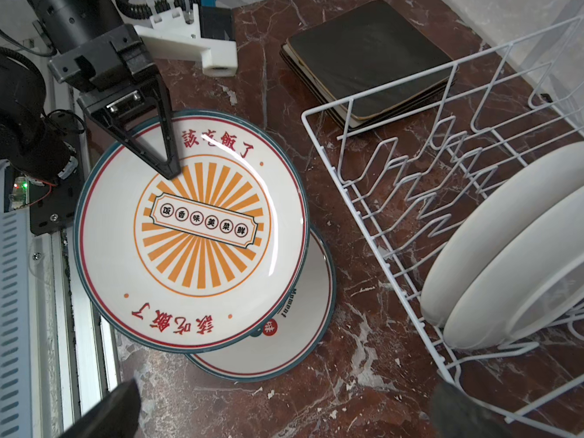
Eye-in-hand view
Q: Should the camera pan left to bring the round plate at (191, 247) to the centre of the shot?
A: no B: yes
A: B
Q: Is more or less of the larger white plate at (574, 164) found on the photo's left half than on its right half?
A: more B: less
A: B
